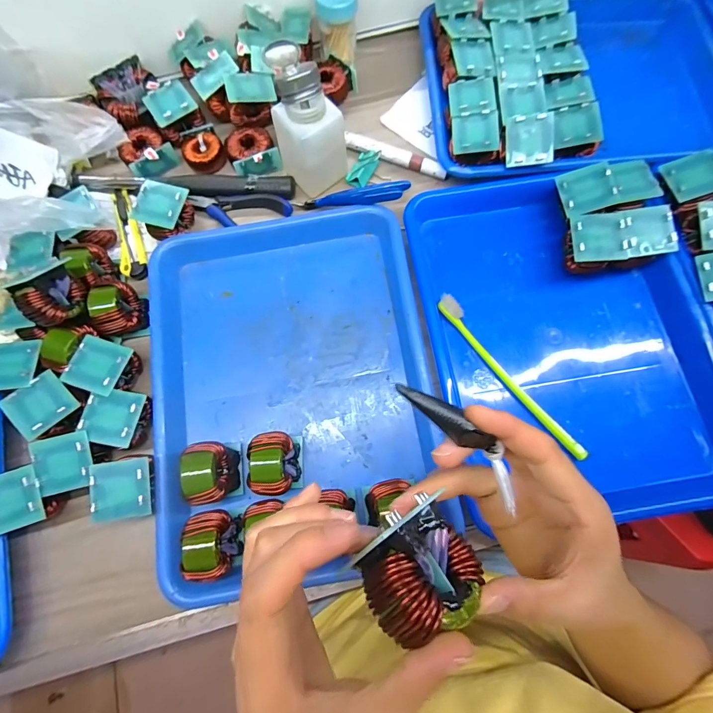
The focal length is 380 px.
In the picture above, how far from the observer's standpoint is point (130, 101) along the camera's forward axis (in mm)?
421

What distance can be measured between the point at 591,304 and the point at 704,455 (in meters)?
0.17

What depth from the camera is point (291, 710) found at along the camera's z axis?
12.9 cm

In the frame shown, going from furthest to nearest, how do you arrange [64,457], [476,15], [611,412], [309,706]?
[476,15]
[611,412]
[64,457]
[309,706]

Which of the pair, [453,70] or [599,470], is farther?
[453,70]

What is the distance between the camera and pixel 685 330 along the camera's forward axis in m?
0.35

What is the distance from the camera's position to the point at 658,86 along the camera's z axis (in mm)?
488

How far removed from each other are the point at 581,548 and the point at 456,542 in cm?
5.7

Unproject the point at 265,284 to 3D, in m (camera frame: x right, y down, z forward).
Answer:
(-0.094, -0.074, 0.389)

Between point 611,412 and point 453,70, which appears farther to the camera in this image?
point 453,70

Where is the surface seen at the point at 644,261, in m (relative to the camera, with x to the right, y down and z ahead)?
(0.282, -0.093, 0.370)

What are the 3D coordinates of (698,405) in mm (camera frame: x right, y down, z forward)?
(311, 45, 344)

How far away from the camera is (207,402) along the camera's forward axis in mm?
360

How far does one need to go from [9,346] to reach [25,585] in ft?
0.68

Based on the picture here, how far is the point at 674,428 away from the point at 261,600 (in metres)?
0.39

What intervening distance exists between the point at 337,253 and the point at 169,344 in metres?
0.19

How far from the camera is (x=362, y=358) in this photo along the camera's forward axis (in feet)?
1.20

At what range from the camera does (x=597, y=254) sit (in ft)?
1.12

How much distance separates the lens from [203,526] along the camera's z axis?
0.29 meters

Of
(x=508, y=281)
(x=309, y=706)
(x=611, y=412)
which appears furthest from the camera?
(x=508, y=281)

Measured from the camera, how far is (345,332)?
1.225 ft

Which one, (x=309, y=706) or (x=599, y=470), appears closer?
(x=309, y=706)

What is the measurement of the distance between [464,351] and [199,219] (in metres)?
0.32
